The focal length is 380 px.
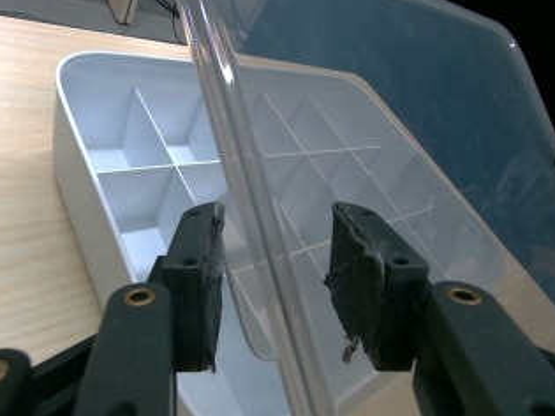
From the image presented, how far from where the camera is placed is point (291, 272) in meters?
0.098

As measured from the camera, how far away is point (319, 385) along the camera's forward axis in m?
0.092

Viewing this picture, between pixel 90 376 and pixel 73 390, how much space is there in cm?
1.6

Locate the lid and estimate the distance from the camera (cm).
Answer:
(418,108), 22.5 cm

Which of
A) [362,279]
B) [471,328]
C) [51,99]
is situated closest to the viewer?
[471,328]

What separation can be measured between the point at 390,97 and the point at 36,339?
228 millimetres

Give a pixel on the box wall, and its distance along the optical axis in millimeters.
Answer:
[71, 145], 197 millimeters

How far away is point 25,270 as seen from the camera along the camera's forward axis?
207 mm

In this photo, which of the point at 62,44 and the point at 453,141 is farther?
the point at 62,44

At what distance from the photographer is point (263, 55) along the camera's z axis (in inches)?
6.32

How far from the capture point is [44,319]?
199mm

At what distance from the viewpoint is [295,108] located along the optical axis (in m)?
0.166

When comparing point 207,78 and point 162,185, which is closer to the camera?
point 207,78

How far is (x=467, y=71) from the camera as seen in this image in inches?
10.11

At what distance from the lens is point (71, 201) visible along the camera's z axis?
22.5 centimetres

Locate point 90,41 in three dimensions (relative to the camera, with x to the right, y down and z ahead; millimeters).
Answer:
(-181, -161, 355)

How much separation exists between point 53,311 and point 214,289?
168 mm

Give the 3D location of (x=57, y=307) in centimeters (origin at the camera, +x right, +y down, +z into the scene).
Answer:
(-12.4, 5.6, 20.6)

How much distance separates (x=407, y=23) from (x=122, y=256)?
0.657 feet
